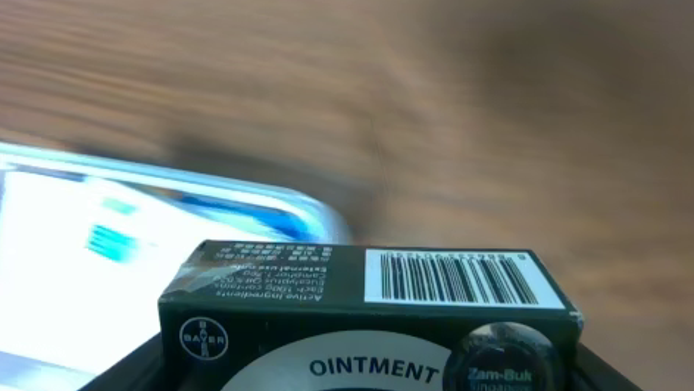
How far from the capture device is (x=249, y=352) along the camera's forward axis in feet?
0.242

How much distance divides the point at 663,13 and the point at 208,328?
30.5cm

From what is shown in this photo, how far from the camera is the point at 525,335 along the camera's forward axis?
0.069 metres

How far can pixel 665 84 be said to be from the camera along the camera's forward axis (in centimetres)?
26.3

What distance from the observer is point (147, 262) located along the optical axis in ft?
0.822

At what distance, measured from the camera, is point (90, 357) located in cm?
27.9

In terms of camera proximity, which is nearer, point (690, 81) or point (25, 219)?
point (690, 81)

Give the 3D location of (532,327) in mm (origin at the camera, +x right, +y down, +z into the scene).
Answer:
(27, 19, 69)

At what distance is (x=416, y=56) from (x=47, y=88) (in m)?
0.233

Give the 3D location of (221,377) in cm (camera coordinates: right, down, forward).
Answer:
(-1.9, 2.8, 7.6)

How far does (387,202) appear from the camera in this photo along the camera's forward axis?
282 mm

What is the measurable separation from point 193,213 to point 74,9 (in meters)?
0.164

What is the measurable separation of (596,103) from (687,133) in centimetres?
5.4

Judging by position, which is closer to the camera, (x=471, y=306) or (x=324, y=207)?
(x=471, y=306)

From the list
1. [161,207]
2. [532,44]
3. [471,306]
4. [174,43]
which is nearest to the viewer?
[471,306]

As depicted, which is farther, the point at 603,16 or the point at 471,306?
the point at 603,16

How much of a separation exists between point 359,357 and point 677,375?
0.275m

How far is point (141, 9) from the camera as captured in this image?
11.76 inches

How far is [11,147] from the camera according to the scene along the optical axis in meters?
0.309

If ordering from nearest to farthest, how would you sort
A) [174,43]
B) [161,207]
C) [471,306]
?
1. [471,306]
2. [161,207]
3. [174,43]

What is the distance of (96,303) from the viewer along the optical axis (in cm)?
27.5

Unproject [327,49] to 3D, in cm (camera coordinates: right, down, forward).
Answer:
(-1.2, -8.8, 28.5)
